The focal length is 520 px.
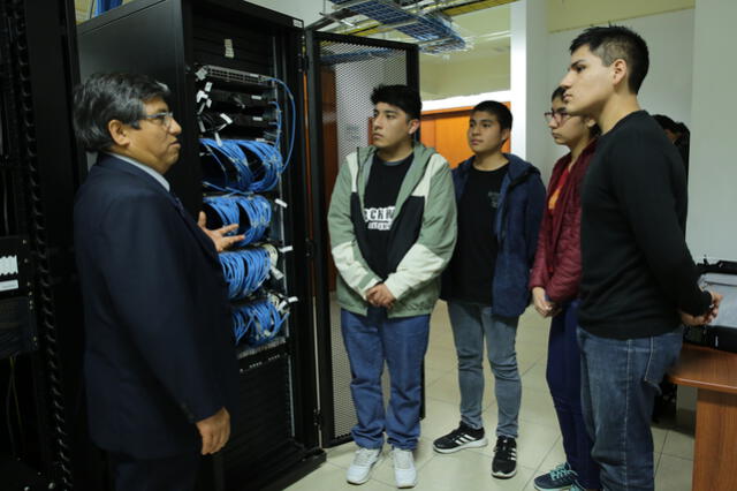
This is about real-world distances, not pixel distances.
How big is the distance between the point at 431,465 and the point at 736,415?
48.2 inches

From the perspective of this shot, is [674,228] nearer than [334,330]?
Yes

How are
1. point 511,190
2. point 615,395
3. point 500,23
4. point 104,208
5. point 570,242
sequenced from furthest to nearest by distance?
1. point 500,23
2. point 511,190
3. point 570,242
4. point 615,395
5. point 104,208

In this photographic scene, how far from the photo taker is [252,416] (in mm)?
2150

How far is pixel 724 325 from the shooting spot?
5.69ft

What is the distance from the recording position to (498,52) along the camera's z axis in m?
8.41

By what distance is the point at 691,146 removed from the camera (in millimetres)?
2646

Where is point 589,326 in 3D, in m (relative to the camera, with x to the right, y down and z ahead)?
(0.62, 0.23, 1.47)

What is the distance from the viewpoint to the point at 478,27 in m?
7.04

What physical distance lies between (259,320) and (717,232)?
2284 millimetres

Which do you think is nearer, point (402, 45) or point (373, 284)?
point (373, 284)

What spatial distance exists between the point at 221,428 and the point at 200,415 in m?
0.11

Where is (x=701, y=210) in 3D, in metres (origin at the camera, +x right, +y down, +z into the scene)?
(1.68, -0.18, 2.64)

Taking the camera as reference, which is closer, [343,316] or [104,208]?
[104,208]

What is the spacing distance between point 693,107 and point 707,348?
142cm

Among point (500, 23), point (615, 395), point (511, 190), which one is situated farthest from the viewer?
point (500, 23)

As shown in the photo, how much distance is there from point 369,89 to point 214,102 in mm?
795

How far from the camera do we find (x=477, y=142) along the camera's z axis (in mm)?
2270

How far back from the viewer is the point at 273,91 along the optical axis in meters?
2.13

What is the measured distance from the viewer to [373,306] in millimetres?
2160

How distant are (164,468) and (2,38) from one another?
3.85 ft

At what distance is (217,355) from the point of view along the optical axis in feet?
4.53

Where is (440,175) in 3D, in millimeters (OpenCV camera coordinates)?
(295, -285, 2145)
